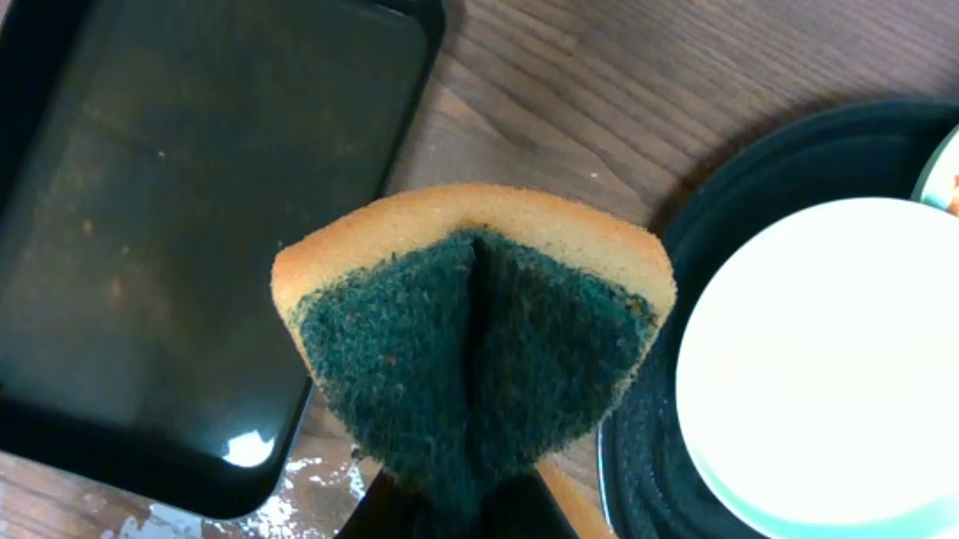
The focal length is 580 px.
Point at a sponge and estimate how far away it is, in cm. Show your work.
Position in the image: (477, 297)
Opposite edges: (341, 419), (593, 211)
Apparent size = √((593 - 341)² + (419 - 211)²) = 327 px
True size ≈ 3.9 cm
Distance = focal length × true size / apparent size = 580 × 3.9 / 327 = 6.9 cm
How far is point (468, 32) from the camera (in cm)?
31.3
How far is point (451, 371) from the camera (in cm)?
7.0
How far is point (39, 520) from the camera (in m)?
0.285
